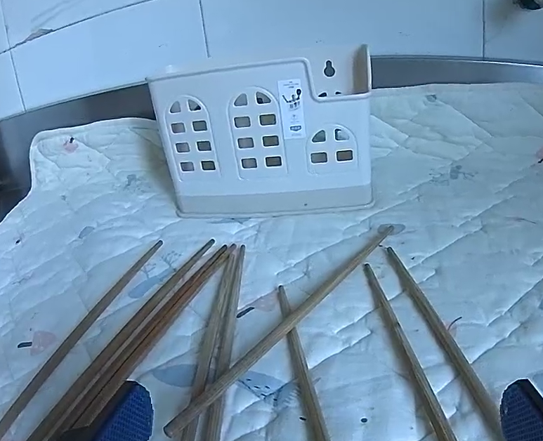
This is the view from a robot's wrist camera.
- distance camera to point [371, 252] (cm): 32.8
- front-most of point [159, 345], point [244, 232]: point [159, 345]
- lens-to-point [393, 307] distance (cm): 27.0
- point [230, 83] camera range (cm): 34.5
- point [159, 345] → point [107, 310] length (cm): 6.9
